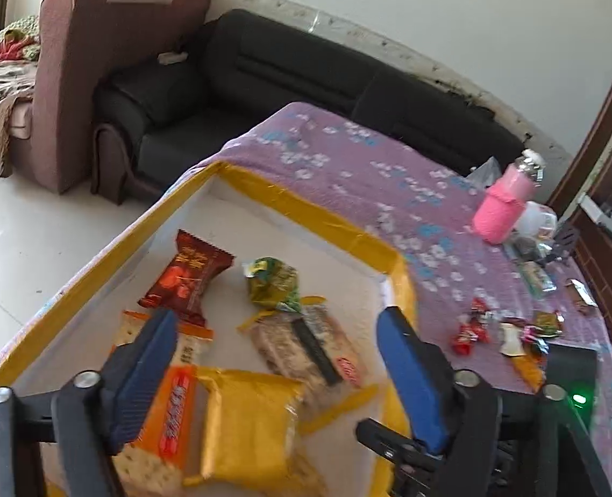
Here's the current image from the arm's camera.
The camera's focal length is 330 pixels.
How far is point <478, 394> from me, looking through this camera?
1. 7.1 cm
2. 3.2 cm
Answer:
1
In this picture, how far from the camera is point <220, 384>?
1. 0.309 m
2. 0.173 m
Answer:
2
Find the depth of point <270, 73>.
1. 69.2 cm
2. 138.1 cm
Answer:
2
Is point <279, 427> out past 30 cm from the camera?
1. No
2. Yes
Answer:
1
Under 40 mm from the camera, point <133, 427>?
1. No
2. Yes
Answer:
1
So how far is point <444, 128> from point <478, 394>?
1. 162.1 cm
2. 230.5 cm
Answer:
1
